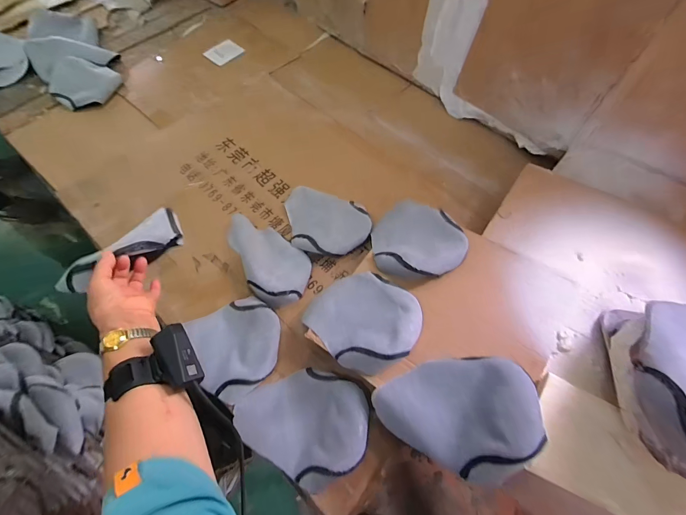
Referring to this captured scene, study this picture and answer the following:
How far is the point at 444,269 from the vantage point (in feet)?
2.339

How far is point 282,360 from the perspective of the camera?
2.529 feet

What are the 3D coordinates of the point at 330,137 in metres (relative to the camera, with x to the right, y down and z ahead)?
(-0.042, -0.394, 1.092)

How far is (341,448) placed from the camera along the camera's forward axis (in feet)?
2.080

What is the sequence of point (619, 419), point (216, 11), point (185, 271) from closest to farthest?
1. point (619, 419)
2. point (185, 271)
3. point (216, 11)

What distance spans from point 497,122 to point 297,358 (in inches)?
39.10

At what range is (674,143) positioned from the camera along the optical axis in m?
0.779

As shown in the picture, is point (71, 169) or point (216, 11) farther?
point (216, 11)

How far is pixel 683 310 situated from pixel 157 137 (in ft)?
4.557

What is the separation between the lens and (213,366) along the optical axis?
75.6 cm

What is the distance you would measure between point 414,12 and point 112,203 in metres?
1.135

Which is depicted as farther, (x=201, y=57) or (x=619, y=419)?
(x=201, y=57)

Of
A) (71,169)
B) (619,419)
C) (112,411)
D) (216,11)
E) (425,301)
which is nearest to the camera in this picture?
(112,411)

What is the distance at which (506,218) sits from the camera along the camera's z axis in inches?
31.84

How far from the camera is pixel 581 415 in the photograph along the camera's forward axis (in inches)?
22.06

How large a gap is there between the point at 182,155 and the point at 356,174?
556mm

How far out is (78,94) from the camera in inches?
45.27

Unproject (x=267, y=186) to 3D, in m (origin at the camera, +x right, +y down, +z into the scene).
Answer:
(-0.228, -0.214, 1.006)

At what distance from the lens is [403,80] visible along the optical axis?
1270 millimetres

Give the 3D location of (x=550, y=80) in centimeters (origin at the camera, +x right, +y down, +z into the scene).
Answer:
(59.8, -50.9, 95.4)

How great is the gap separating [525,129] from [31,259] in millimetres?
2328

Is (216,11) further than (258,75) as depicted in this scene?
Yes

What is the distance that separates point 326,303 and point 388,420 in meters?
0.270
